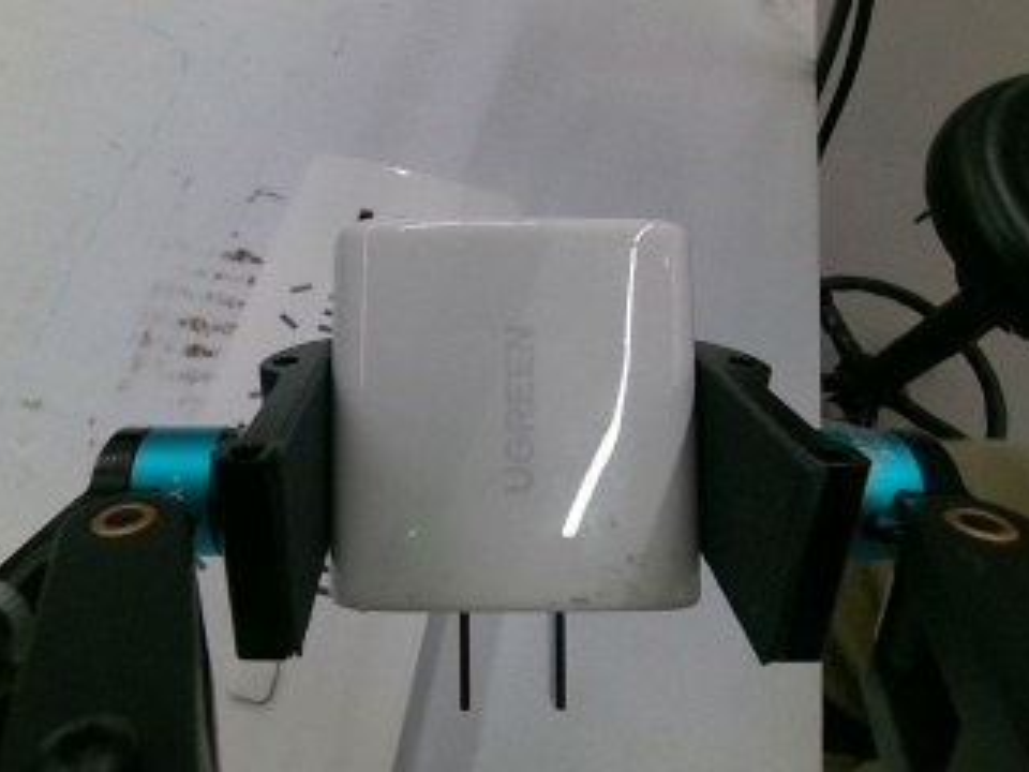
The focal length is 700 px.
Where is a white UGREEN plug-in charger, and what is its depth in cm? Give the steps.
Pixel: (516, 342)
Edge pixels: (514, 223), (514, 609)
Span in pixels = 609 − 223 = 386 px
Actual span ≈ 4.9 cm
Depth = focal length × actual span ÷ span in pixels = 700 × 4.9 ÷ 386 = 8.9 cm
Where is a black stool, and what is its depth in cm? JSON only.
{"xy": [1024, 178], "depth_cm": 57.5}
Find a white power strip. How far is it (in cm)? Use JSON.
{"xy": [281, 699], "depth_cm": 19.0}
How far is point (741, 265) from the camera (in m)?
0.301
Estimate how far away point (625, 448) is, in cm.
8.7
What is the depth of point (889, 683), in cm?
7.0
